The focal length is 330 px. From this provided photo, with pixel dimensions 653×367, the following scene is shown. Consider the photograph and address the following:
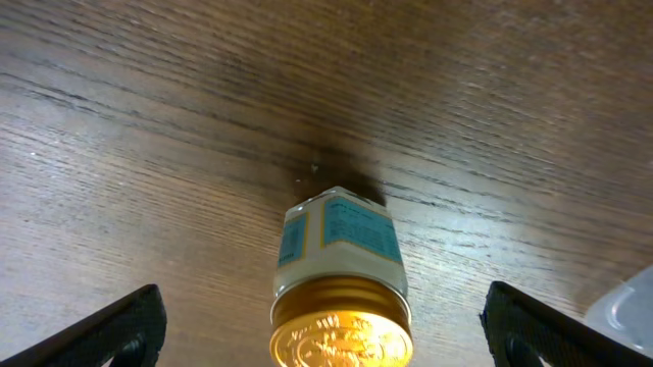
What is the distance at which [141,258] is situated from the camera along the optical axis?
0.143m

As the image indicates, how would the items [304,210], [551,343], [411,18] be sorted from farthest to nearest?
[304,210] > [411,18] > [551,343]

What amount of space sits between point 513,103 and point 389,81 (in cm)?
4.1

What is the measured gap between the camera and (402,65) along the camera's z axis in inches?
3.91

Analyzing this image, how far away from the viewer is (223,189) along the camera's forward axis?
123 millimetres

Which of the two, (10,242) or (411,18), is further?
(10,242)

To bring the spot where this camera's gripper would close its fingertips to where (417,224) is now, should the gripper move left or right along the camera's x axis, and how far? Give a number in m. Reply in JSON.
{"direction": "right", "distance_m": 0.036}

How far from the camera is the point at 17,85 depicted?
10.4cm

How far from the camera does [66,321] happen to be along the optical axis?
0.555 ft

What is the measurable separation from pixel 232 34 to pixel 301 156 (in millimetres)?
43

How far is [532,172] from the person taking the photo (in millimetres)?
119

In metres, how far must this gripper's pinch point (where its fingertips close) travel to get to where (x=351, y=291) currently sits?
0.016

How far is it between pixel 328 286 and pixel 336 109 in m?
0.055

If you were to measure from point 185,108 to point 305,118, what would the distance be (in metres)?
0.039

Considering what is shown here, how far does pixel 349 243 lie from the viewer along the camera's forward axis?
9.5 centimetres

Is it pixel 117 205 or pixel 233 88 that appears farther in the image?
pixel 117 205

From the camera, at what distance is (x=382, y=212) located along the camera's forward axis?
121 mm

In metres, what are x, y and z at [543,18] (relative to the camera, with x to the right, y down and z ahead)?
(0.061, -0.047, 0.093)

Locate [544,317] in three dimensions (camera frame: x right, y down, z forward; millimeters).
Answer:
(47, 29, 71)

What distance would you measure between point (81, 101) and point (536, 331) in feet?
0.471

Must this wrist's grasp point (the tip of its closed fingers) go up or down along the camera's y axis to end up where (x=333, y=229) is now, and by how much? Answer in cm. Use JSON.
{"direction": "up", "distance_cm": 2.0}

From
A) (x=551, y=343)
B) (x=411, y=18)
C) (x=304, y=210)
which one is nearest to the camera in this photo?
(x=551, y=343)

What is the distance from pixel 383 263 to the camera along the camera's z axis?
93 millimetres

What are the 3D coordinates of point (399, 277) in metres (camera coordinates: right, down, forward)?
(0.020, 0.027, 0.094)

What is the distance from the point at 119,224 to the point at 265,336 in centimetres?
9.1

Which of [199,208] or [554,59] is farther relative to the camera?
[199,208]

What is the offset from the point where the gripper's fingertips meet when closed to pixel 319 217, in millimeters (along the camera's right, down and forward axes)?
(-2, -23, 12)
